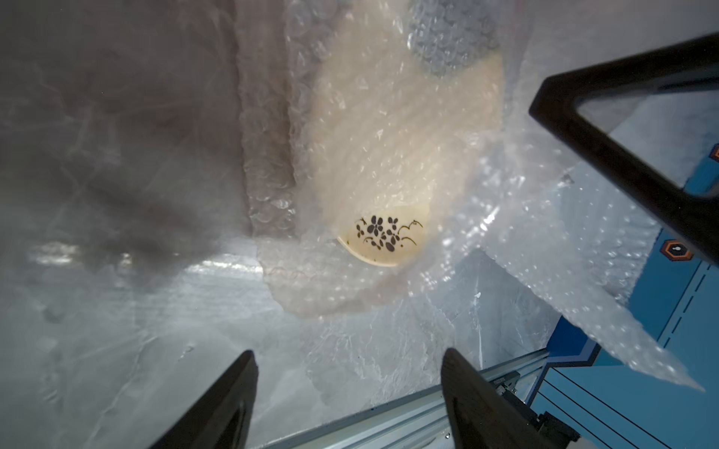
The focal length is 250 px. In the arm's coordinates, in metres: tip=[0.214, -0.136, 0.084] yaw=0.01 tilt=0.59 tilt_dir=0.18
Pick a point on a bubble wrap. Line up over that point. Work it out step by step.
Bubble wrap: at (423, 55)
Where the gripper would land: (287, 275)
Offset right in the image ≈ 0.091 m
Offset up in the image ≈ 0.113 m
Image right, in the arm's axes = (cos(yaw), sin(yaw)) = (cos(0.01), sin(0.01)) = (1.000, 0.010)
Image up, in the arm's axes = (-sin(yaw), cos(yaw)) = (-0.010, 1.000)
Move = offset right · image right + offset up · image up = 0.091 · (1.000, 0.010) + 0.113 · (-0.010, 1.000) = (0.090, 0.114) m
Goal = tip + move = (0.214, -0.136) + (0.090, 0.114) = (0.304, -0.022) m
Distance to move = √(0.090² + 0.114²) = 0.145 m
Lined up to begin with (within 0.02 m)? 0.145 ≥ 0.02, so no
